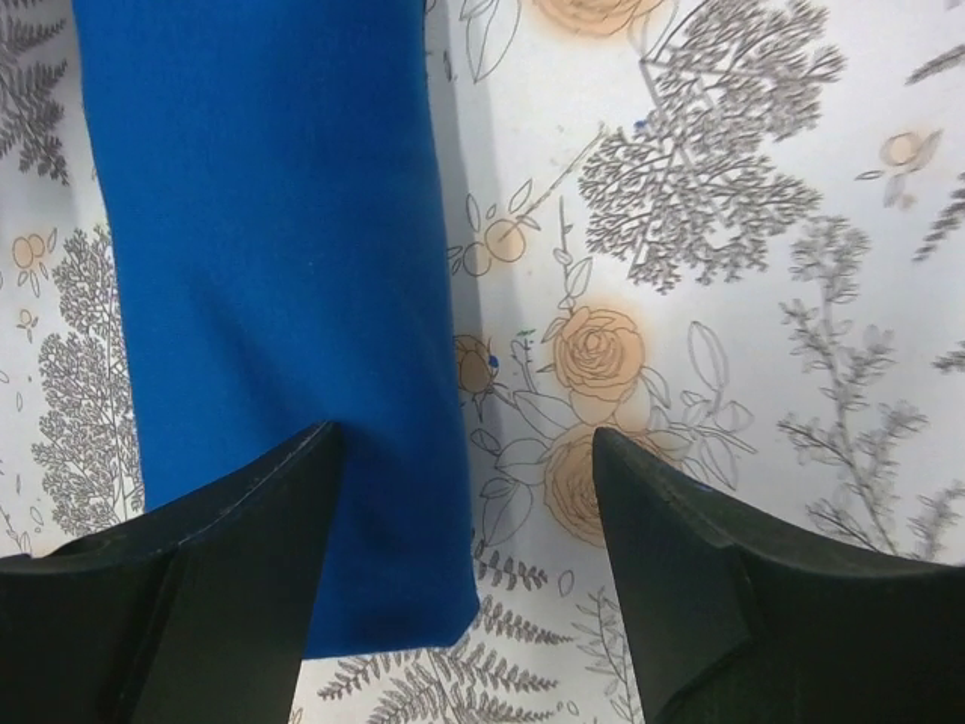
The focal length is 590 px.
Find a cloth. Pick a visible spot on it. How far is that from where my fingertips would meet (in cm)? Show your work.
Where the fingertips would meet: pixel (465, 439), depth: about 14.9 cm
Cloth: pixel (263, 128), depth: about 13.8 cm
Ahead = object depth - fingertip depth = 13.8 - 14.9 = -1.1 cm
Right of the fingertips: about -4.7 cm
Down from the fingertips: about -7.4 cm
Total distance = sqrt(ahead^2 + right^2 + down^2) = sqrt((-1.1)^2 + (-4.7)^2 + (-7.4)^2) = 8.8 cm
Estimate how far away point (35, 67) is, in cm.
20.3
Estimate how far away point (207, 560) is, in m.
0.08
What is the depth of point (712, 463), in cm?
17.0
